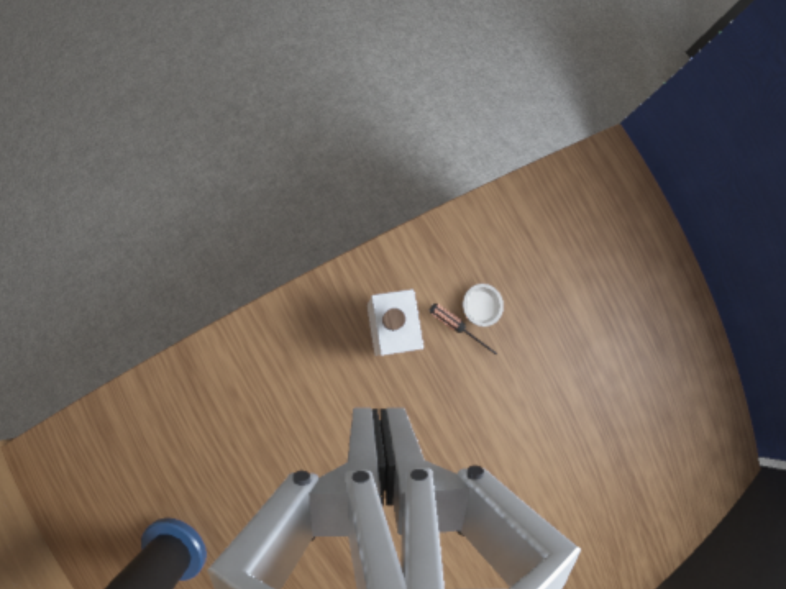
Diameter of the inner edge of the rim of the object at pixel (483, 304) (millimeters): 45 mm
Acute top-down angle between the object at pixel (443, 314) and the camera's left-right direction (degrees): 35°
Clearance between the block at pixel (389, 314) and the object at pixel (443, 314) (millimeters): 30 mm
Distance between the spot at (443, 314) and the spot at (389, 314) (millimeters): 110 mm
